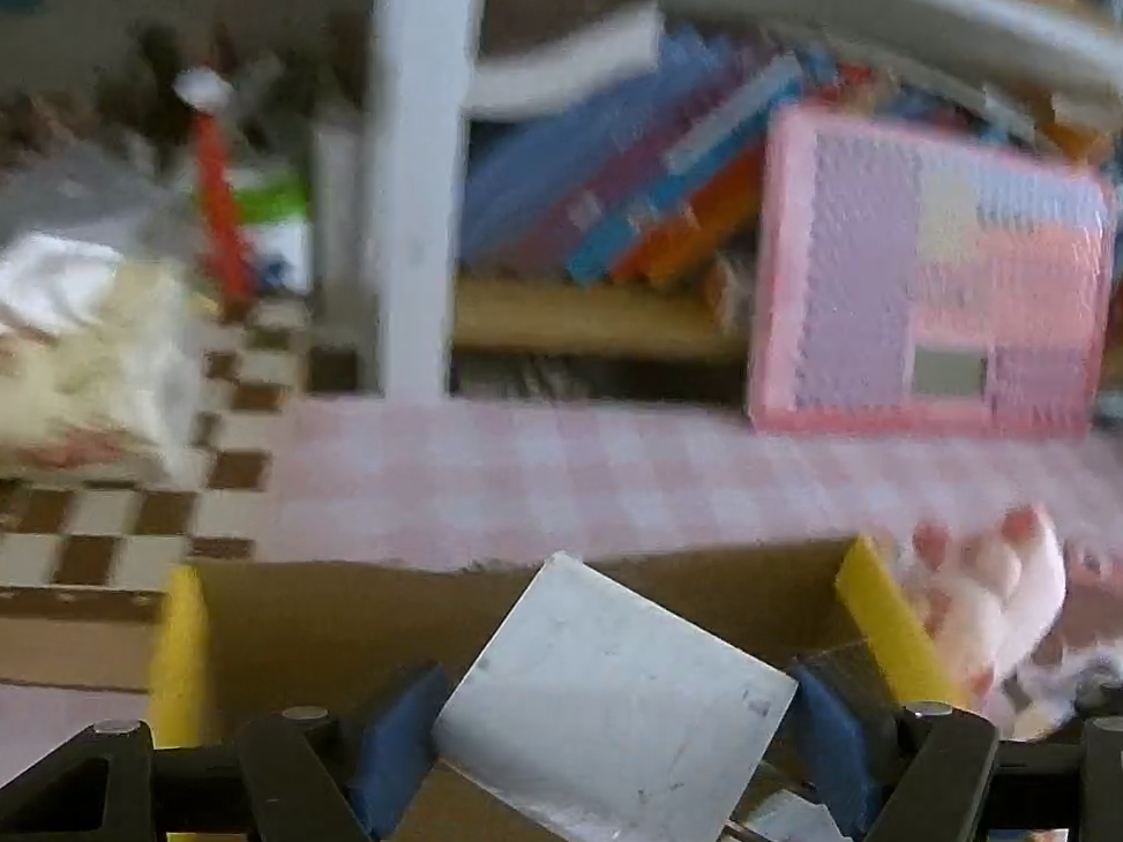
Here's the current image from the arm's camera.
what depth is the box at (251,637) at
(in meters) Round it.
About 0.26 metres
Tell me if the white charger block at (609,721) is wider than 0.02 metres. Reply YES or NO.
YES
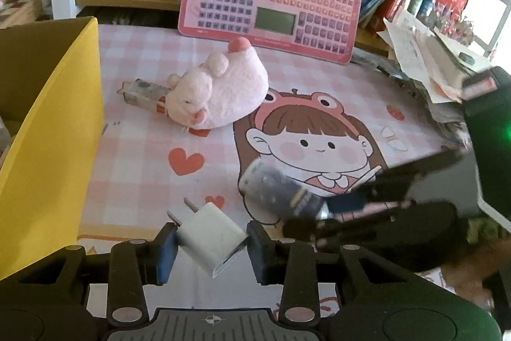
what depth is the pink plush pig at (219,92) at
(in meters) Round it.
About 0.27 metres
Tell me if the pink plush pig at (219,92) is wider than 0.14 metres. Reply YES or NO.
NO
